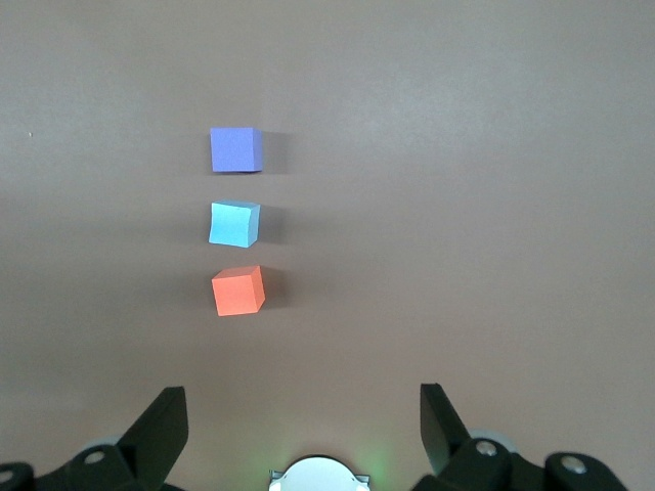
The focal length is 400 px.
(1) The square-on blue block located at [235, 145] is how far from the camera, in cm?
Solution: about 55.0cm
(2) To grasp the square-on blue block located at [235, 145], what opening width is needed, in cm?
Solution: about 7.0cm
